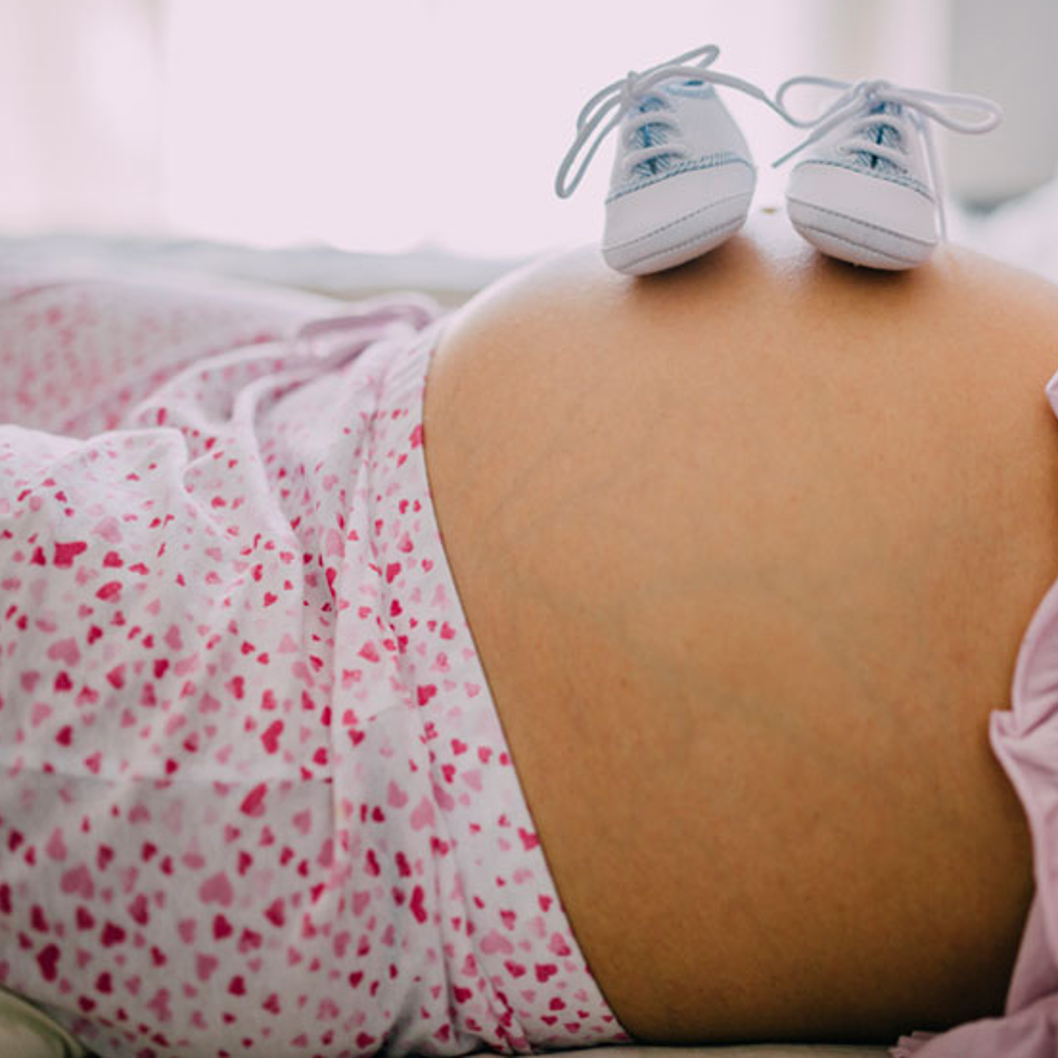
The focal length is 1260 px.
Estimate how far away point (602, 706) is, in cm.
42.8
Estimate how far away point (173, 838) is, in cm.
40.1
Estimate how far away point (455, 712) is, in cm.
43.7
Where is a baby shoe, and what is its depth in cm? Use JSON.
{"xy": [876, 169], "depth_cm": 50.7}
